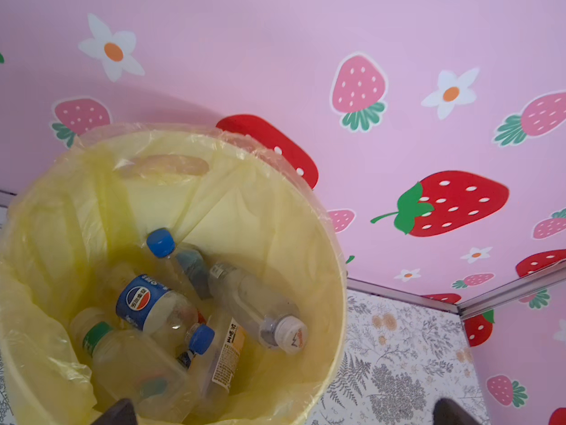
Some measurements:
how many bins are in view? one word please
one

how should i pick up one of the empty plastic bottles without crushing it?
grip it gently around the middle

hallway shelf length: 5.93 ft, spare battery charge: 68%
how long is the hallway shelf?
the hallway shelf is 5.93 ft long.

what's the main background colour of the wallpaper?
light pink

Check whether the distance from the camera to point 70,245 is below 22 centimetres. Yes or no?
No.

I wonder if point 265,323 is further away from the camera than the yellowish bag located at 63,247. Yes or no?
Yes.

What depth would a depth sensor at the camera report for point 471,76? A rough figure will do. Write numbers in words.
Thirty-seven centimetres.

